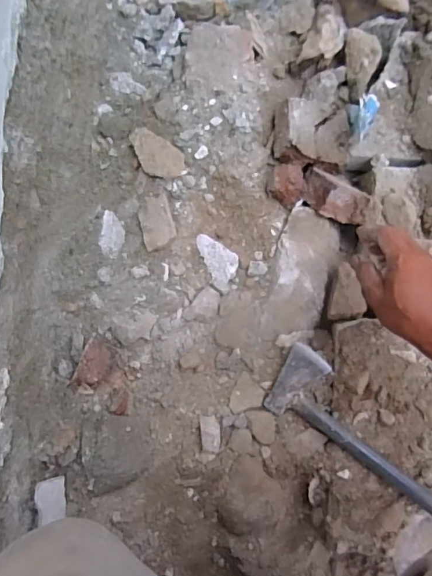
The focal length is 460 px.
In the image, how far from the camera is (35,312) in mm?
593

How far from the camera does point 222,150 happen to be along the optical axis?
2.180ft

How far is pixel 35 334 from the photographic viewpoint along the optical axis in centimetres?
59.4

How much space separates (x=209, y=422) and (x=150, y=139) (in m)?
0.390

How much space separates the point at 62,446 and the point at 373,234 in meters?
0.465

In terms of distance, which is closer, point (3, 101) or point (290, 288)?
point (3, 101)

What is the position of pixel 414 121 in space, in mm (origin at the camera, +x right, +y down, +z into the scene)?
(279, -233, 645)

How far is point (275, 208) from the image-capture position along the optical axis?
2.178ft

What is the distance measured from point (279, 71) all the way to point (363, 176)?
0.664ft

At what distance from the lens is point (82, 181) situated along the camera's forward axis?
26.17 inches

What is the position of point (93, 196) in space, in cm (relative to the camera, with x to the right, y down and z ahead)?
(-17.6, -13.1, 66.1)

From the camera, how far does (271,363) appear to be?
60.7 centimetres

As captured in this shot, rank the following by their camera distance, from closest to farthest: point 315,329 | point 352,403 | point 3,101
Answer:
point 3,101
point 352,403
point 315,329

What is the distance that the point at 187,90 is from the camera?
677mm

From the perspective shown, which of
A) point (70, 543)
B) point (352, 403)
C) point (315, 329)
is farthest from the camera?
point (315, 329)

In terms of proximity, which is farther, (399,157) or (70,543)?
(399,157)

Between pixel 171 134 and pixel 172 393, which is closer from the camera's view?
pixel 172 393

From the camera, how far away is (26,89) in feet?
1.824

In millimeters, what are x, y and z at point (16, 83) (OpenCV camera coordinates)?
(-230, -235, 534)

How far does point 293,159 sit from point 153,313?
30.0cm

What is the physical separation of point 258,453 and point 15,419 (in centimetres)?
30.1

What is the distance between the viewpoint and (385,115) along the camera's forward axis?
0.662m

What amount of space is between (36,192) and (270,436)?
0.431m
